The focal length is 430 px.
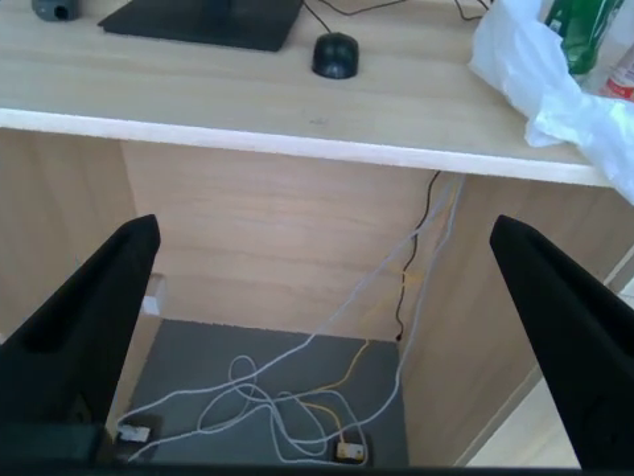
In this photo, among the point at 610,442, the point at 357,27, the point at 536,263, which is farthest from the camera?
the point at 357,27

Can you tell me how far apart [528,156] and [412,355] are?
34.28 inches

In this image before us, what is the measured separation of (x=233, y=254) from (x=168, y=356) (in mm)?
400

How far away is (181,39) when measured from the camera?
516mm

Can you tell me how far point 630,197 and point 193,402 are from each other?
1.112 m

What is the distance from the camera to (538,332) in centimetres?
11.3

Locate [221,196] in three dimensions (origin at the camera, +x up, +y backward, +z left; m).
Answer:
(0.093, -0.996, 0.220)

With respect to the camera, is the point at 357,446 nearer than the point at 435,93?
No

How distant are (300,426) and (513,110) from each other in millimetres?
971

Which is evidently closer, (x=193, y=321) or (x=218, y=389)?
(x=218, y=389)

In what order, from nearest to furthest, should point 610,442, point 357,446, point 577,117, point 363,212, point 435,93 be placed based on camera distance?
point 610,442 < point 577,117 < point 435,93 < point 363,212 < point 357,446

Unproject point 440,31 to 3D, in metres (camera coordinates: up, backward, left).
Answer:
(0.287, -0.619, -0.172)

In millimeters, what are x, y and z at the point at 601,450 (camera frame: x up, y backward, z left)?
(-43, -89, -57)

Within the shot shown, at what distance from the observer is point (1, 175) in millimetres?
590

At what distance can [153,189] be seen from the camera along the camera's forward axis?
98.8 cm

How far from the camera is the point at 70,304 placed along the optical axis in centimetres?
9.0

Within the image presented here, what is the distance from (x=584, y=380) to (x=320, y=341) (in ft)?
4.113

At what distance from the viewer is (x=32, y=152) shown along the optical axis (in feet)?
2.117

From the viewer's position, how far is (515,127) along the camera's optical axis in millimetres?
417

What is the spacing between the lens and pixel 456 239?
0.919 m

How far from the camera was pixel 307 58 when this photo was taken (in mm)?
507

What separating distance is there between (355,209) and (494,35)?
584mm

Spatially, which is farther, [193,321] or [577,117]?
[193,321]
